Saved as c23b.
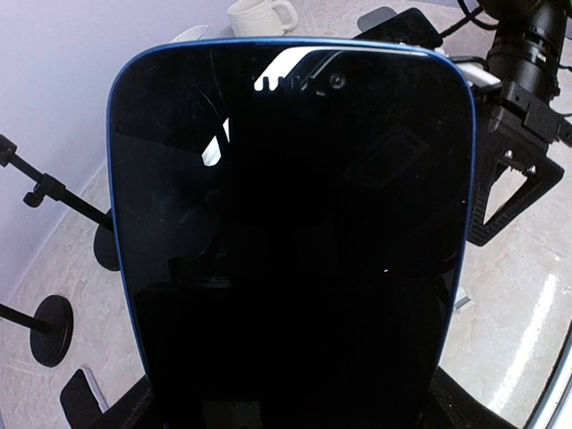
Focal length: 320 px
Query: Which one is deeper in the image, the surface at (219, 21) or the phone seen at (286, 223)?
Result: the surface at (219, 21)
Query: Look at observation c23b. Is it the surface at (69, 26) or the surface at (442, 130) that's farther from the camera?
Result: the surface at (69, 26)
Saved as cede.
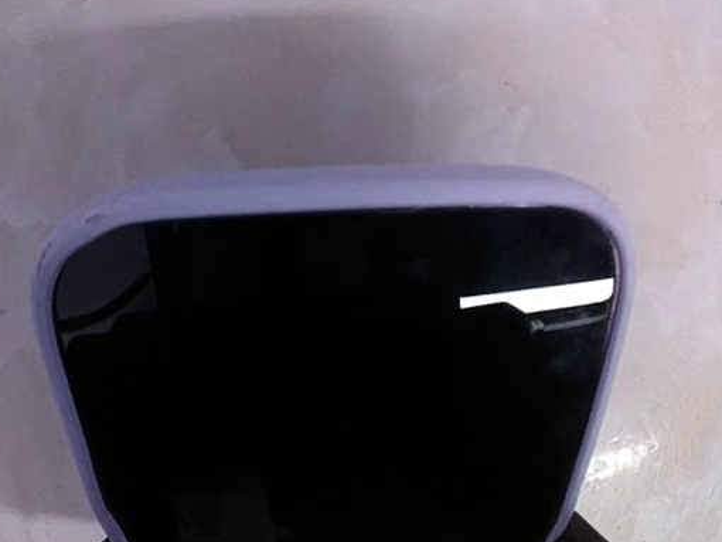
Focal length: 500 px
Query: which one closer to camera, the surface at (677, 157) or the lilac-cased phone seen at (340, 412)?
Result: the lilac-cased phone seen at (340, 412)
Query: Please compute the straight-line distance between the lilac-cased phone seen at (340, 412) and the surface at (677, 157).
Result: 9.5 cm
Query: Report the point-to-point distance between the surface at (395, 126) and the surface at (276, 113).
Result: 2.2 cm
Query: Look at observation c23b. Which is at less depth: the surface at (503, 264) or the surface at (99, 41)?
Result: the surface at (503, 264)
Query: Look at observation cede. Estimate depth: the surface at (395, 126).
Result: 9.1 cm
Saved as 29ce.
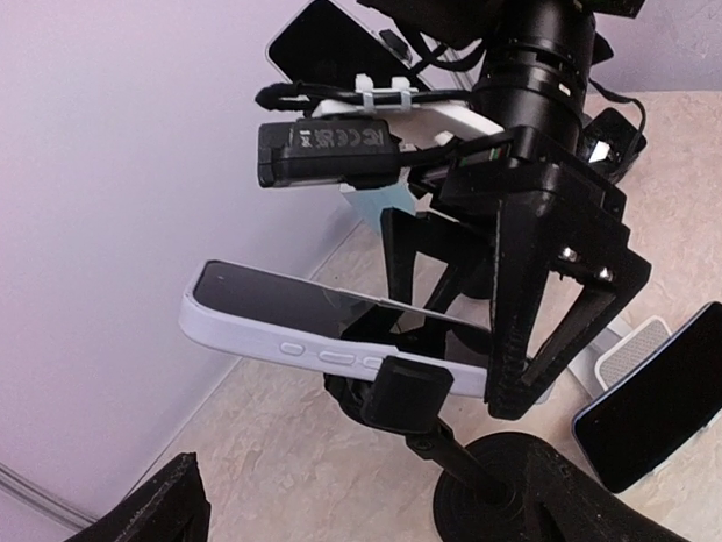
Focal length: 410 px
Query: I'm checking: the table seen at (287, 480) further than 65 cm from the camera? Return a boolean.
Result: false
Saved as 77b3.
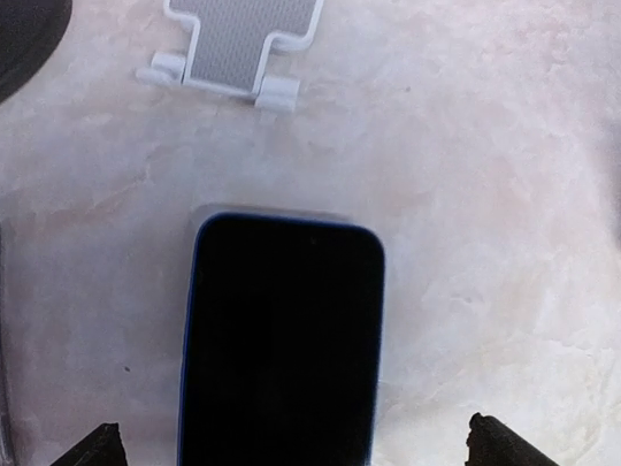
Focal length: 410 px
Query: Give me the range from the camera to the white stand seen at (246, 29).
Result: 15.2 cm
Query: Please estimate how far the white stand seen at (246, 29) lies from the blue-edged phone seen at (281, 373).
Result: 13.5 cm
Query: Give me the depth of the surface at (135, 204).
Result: 15.2 cm
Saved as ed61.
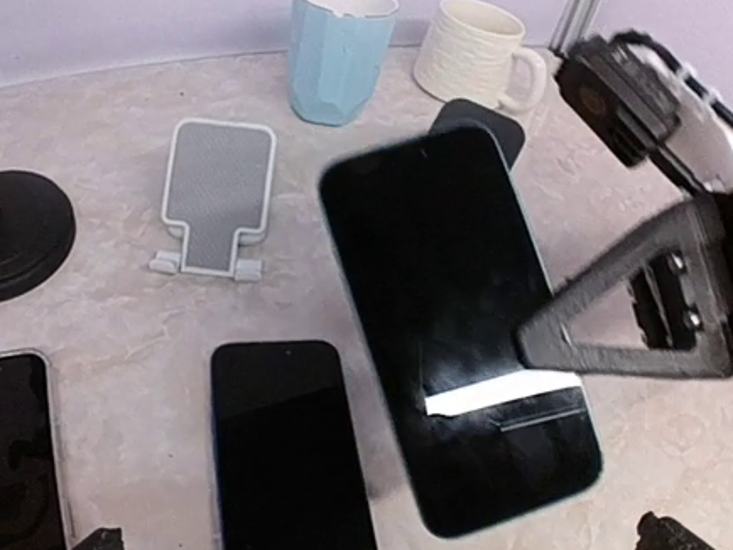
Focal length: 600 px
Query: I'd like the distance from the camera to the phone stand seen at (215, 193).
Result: 35.5 cm
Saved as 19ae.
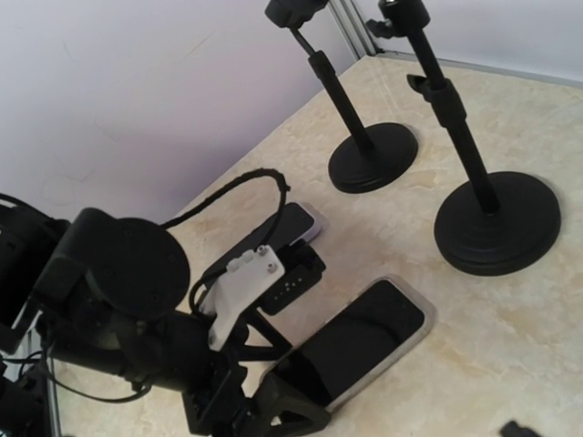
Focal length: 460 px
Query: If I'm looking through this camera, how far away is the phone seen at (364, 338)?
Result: 37.4 cm
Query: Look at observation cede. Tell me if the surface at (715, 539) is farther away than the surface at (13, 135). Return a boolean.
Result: true
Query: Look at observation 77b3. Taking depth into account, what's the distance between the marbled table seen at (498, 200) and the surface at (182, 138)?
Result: 14.8 cm
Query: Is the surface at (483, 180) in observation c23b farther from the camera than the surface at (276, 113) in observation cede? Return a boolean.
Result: true
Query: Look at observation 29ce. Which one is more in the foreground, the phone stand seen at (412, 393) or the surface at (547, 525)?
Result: the surface at (547, 525)
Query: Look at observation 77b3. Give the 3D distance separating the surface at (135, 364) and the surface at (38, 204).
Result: 7.9 cm
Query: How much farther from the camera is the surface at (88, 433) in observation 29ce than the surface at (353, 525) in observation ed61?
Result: 27.5 cm
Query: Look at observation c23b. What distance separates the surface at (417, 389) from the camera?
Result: 6.4 cm
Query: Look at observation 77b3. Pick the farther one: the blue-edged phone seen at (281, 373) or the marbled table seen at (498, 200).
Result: the marbled table
